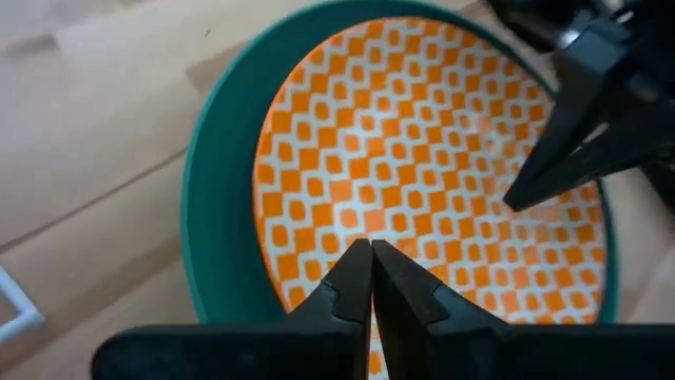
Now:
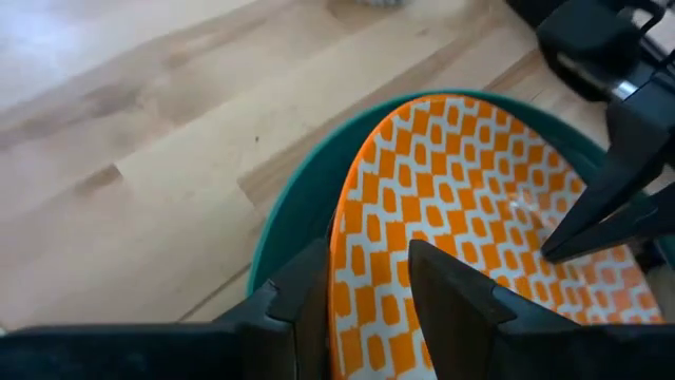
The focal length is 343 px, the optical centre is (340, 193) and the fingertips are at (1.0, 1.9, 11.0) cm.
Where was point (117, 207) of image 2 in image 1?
[50, 77]
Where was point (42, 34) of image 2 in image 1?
out of view
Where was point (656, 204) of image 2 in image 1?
[600, 147]
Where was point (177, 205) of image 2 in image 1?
[118, 83]
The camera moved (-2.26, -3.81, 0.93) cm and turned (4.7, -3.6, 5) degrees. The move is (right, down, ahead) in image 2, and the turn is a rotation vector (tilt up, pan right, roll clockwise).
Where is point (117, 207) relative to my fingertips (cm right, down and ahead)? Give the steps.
Match in image 1: (50, 77)
Lens distortion: small
Corrected for the turn = (50, 77) rotated by (-4.7, 3.6, -5) degrees = (83, 135)
Shift in y = 135 - 207 = -72 px
Pixels from centre = 135 - 193 = -58 px
Depth = (focal length * move down - pixels from centre * move ahead) / shift = (343 * (-3.81) - (-58) * 0.93) / (-72) = (-1306.83 - (-53.94)) / (-72) = -1252.89 / (-72) = 17.4 cm
Right of the camera = (x - centre x) * depth / focal length = (117 - 340) * 17.4 / 343 = -11.3 cm
Down from the camera = (y - centre y) * depth / focal length = (207 - 193) * 17.4 / 343 = 0.7 cm
Offset = (right, down, depth) - fingertips = (-11.3, 0.7, 17.4) - (1.0, 1.9, 11.0) = (-12.3, -1.2, 6.4) cm
Between the fingers? no
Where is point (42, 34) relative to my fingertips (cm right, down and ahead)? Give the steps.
Match in image 1: out of view, so can't triangulate
Depth by eye ≈ 18.7 cm
Right of the camera ≈ -16.5 cm
Down from the camera ≈ -8.8 cm
Offset = (right, down, depth) - fingertips = (-16.5, -8.8, 18.7) - (1.0, 1.9, 11.0) = (-17.5, -10.7, 7.7) cm
Between the fingers? no
